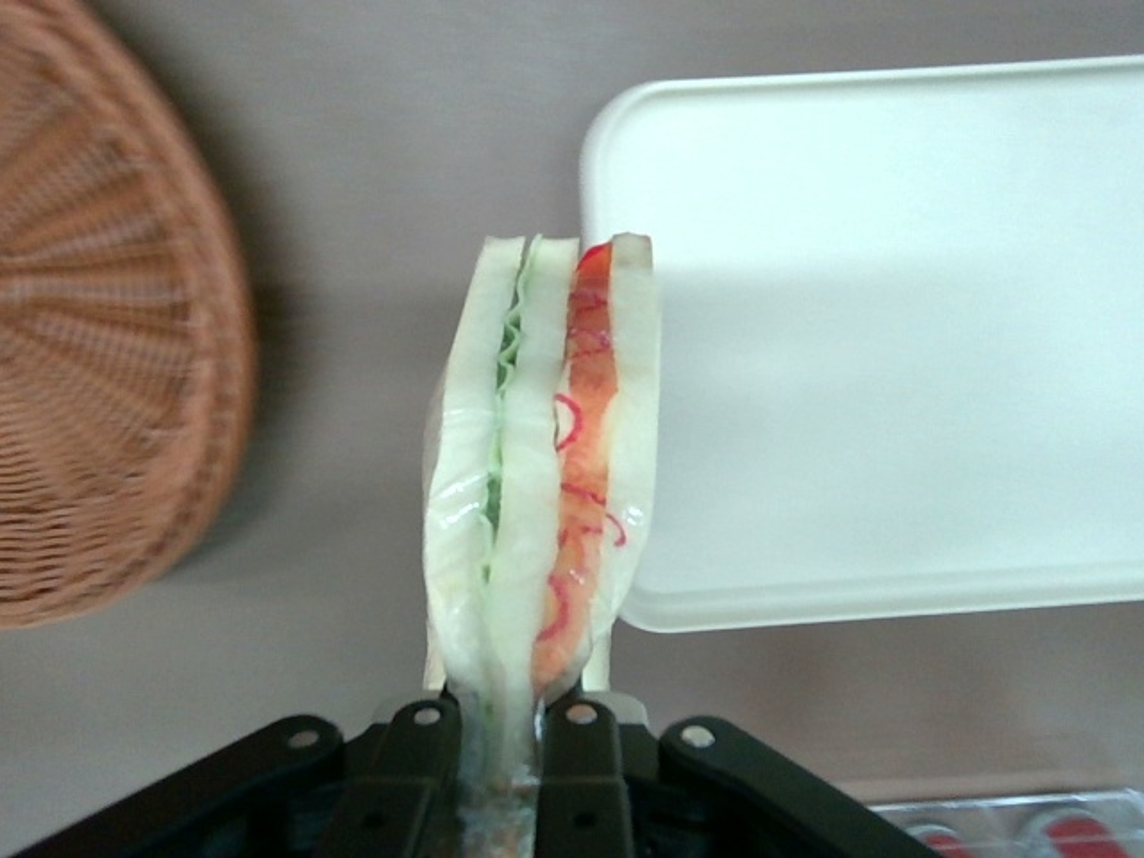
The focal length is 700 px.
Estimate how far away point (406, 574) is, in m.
0.37
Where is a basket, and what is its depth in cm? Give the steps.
Position in the image: (100, 342)
Endpoints: (128, 54), (128, 590)
Size in pixels = 590 − 54 = 536 px
Physical size ≈ 21.0 cm
Depth = focal length × physical size ÷ size in pixels = 700 × 21.0 ÷ 536 = 27.4 cm
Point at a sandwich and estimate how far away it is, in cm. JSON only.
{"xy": [546, 485], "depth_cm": 14.7}
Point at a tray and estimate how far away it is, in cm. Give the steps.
Position in the image: (894, 342)
Endpoints: (859, 74), (888, 617)
Size in pixels = √((888 − 859)² + (617 − 74)²) = 544 px
Physical size ≈ 27.3 cm
Depth = focal length × physical size ÷ size in pixels = 700 × 27.3 ÷ 544 = 35.1 cm
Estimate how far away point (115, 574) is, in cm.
29.8
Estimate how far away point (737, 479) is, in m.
0.35
